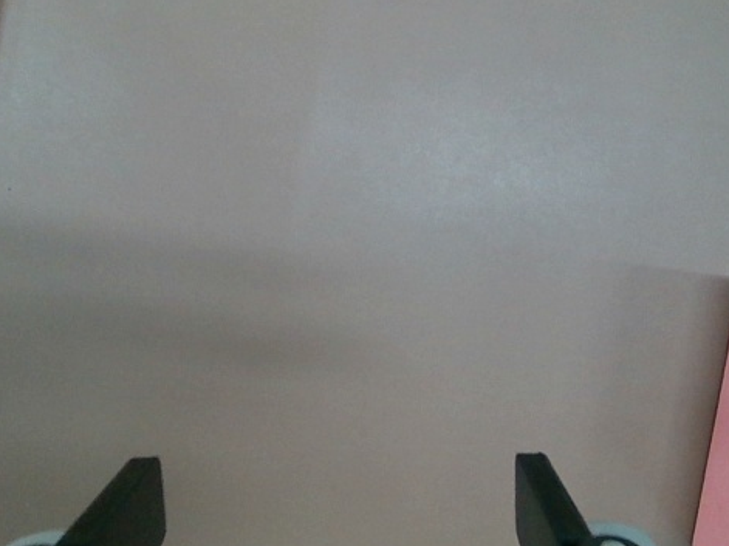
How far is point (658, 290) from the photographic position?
0.612 m

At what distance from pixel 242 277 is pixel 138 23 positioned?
27.0 cm

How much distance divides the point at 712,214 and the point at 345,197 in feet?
1.240

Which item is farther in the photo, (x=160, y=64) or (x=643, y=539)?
(x=643, y=539)

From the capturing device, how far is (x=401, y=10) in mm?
578

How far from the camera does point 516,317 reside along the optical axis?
61.7 cm

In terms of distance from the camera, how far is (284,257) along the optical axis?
0.610 metres

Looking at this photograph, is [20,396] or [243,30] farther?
[20,396]

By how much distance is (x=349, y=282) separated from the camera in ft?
2.010

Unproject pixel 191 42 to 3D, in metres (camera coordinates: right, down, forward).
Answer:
(-0.171, -0.228, 0.583)

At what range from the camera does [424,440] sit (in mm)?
633

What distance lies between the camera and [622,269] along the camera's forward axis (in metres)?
0.610

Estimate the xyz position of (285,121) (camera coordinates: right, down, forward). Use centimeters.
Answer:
(-7.8, -15.1, 59.3)

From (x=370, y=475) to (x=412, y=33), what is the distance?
456 mm

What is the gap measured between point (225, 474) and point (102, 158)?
347 mm

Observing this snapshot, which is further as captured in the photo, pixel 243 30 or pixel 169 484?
pixel 169 484

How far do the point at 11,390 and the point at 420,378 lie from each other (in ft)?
1.380

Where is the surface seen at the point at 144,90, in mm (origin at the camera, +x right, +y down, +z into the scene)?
(-218, -181, 589)

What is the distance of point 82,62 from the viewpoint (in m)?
0.586

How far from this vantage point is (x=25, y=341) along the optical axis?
62.1 centimetres

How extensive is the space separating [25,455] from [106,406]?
100 millimetres
